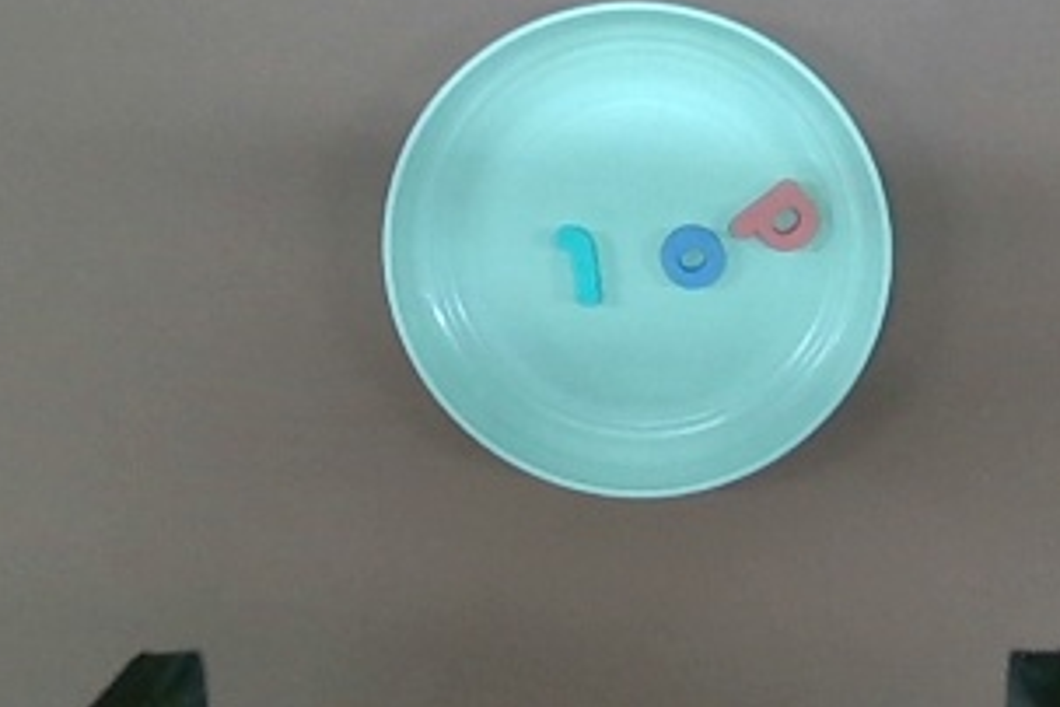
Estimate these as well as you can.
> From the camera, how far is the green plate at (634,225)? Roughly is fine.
0.55 meters or so.
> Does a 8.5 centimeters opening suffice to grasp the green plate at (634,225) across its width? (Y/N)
N
